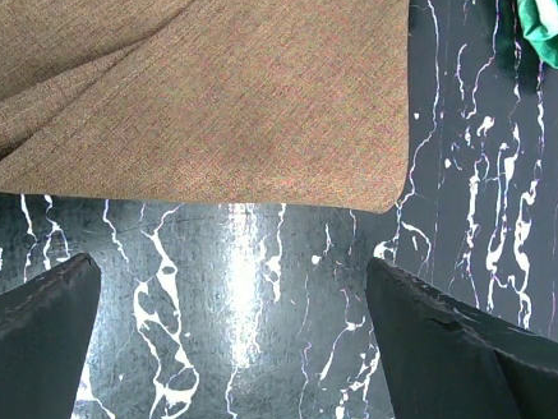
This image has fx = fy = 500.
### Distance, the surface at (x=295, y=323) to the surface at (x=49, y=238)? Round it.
15cm

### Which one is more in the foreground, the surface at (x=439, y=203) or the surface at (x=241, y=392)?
the surface at (x=241, y=392)

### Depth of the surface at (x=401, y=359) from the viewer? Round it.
11cm

